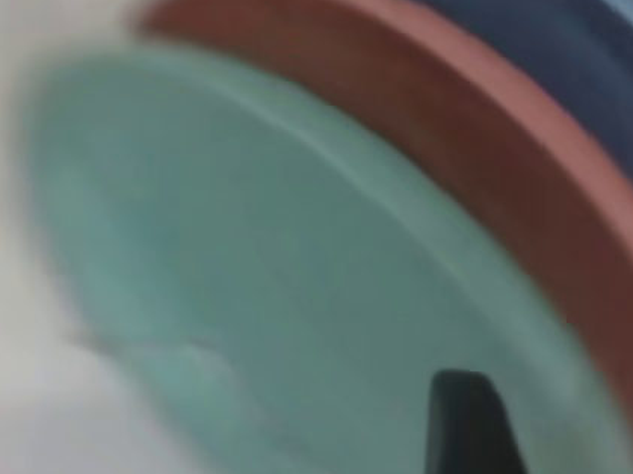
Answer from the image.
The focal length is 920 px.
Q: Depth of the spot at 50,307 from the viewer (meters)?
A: Roughly 0.337 m.
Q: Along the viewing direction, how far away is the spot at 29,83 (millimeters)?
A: Roughly 348 mm.
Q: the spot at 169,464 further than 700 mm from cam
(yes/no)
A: No.
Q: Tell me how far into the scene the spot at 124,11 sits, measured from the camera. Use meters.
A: Roughly 0.369 m.
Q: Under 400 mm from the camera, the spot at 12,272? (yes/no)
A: Yes.
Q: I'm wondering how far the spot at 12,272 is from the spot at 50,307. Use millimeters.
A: Roughly 19 mm.
